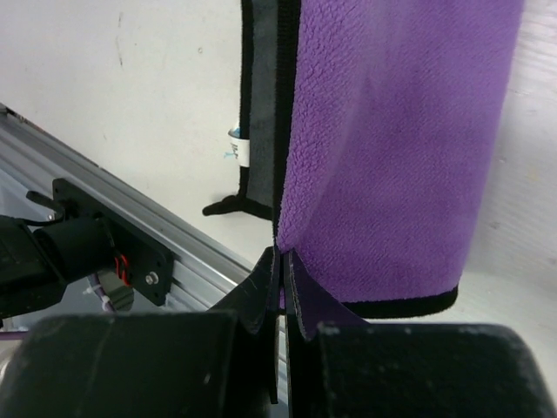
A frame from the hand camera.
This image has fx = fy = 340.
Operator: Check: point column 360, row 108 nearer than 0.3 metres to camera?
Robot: yes
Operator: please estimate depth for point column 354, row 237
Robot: Somewhere near 0.155 metres.
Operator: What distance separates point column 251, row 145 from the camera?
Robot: I'd say 0.252 metres.
